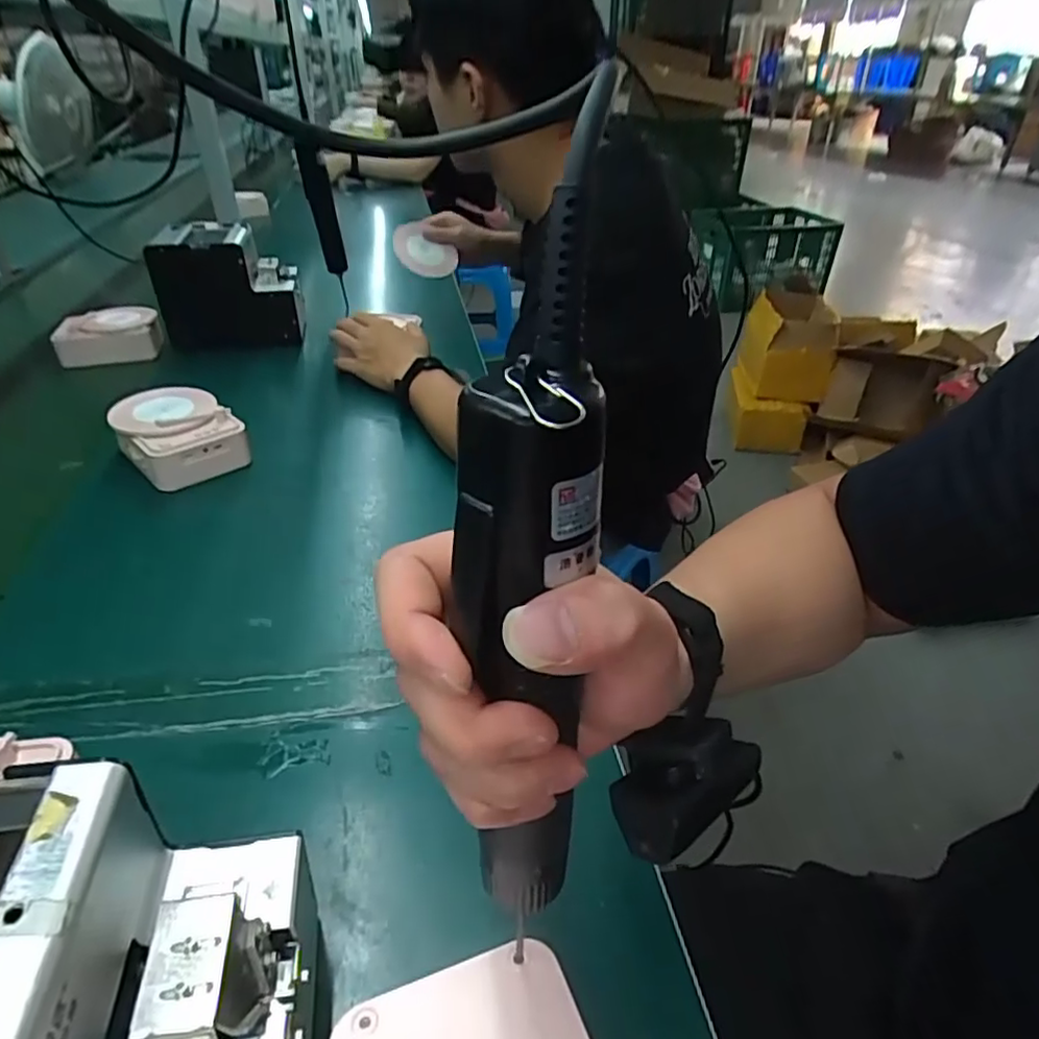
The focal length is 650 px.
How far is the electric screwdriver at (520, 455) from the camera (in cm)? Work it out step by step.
Edge pixels: (577, 124), (554, 899)
Actual size across the line of sight: about 22.5 cm
Size in the image = sqrt((577 - 554)^2 + (899 - 124)^2) = 775 px
Distance from the camera = focal length * actual size / size in the image = 650 * 22.5 / 775 = 18.9 cm
